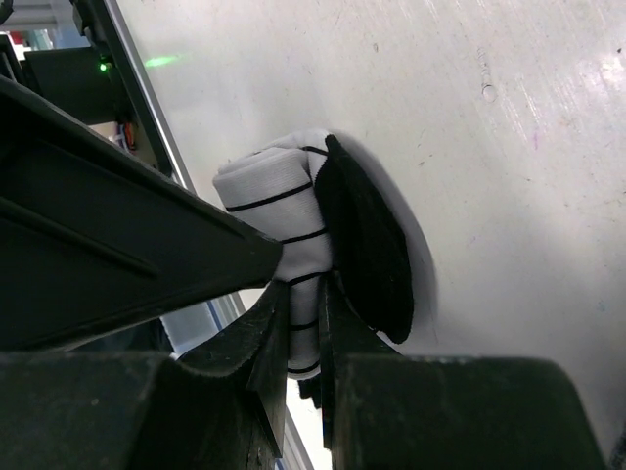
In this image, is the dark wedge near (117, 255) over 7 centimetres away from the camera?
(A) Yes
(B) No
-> (A)
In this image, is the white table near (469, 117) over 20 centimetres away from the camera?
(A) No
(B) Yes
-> (A)
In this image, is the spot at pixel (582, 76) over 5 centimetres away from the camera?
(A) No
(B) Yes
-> (B)
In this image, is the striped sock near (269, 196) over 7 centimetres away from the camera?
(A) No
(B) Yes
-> (B)
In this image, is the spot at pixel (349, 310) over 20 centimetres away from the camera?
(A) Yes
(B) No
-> (B)
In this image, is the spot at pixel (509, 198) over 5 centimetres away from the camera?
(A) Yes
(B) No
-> (A)
